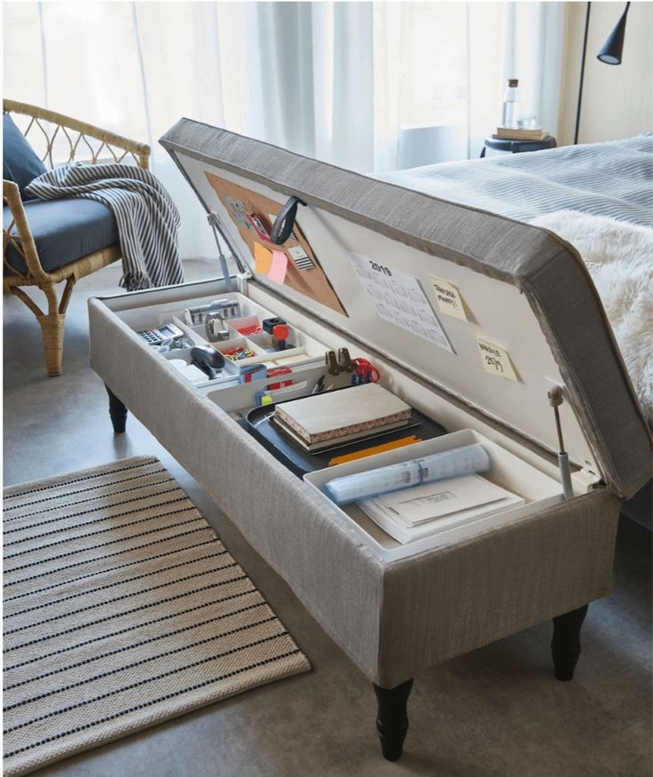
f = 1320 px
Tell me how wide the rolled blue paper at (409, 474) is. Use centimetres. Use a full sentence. Side to side, the width of the rolled blue paper at (409, 474) is about 5.3 centimetres.
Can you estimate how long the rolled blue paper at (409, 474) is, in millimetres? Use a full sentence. Lengthwise, the rolled blue paper at (409, 474) comes in at around 375 millimetres.
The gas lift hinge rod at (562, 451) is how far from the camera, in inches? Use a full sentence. Relative to the camera, the gas lift hinge rod at (562, 451) sits at a depth of 106.3 inches.
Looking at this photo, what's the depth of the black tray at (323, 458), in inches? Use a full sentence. The camera sees the black tray at (323, 458) at a depth of 122.1 inches.
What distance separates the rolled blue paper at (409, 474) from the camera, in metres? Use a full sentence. In camera coordinates, the rolled blue paper at (409, 474) has a depth of 2.941 metres.
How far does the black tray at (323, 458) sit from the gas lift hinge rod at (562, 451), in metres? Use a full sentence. A string stretched from the gas lift hinge rod at (562, 451) to the black tray at (323, 458) would measure 0.635 metres.
